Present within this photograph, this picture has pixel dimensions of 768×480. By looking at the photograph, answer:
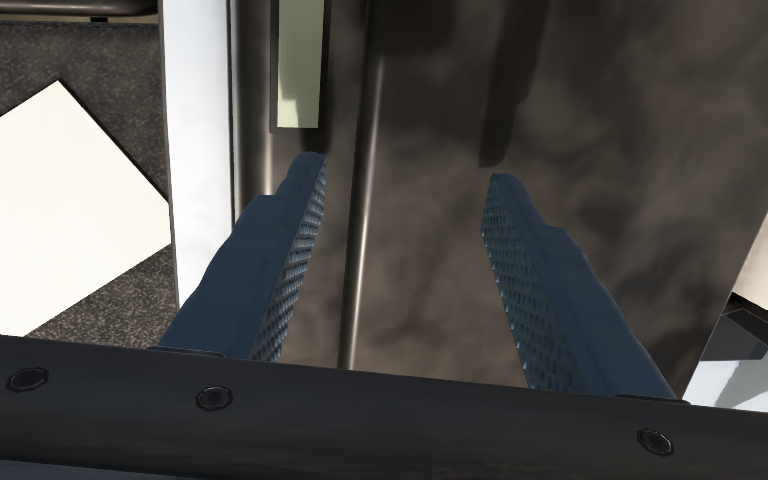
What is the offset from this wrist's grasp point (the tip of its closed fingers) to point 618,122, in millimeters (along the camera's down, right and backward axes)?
(-34, 94, -32)

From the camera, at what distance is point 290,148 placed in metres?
0.223

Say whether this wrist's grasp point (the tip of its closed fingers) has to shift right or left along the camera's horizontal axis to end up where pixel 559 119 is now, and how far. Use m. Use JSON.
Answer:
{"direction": "right", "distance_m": 0.066}

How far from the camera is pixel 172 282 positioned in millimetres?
701

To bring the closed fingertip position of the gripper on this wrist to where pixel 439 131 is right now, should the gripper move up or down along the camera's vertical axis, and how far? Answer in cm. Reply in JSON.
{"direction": "up", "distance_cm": 2.5}

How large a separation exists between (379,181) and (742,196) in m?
0.196

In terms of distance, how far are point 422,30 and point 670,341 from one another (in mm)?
240

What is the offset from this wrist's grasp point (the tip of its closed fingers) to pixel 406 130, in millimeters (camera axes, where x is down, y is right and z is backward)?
(-25, 1, -7)

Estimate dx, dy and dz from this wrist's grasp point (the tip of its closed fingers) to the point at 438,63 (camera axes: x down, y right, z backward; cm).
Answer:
(-4.8, 1.2, 0.2)

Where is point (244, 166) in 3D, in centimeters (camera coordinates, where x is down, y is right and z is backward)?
(-3.1, -5.8, -22.8)

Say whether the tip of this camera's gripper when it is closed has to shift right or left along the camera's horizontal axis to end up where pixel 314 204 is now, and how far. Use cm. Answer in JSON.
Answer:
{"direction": "left", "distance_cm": 3.0}

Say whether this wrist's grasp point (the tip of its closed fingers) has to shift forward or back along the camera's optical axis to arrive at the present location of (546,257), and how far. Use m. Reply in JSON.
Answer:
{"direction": "back", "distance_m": 0.065}

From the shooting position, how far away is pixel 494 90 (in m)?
0.216

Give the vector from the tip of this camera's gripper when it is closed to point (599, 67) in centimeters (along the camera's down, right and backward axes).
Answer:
(-5.3, 8.0, -1.7)

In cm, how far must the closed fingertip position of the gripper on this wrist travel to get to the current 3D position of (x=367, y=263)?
4.4

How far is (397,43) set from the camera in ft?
0.647

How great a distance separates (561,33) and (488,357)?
0.525 ft

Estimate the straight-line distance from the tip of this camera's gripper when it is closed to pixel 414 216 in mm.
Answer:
28

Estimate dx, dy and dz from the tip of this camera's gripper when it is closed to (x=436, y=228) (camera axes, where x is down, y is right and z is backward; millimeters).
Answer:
(13, 15, -32)

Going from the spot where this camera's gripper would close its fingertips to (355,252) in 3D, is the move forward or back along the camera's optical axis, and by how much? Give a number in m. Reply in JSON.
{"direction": "forward", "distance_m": 0.029}
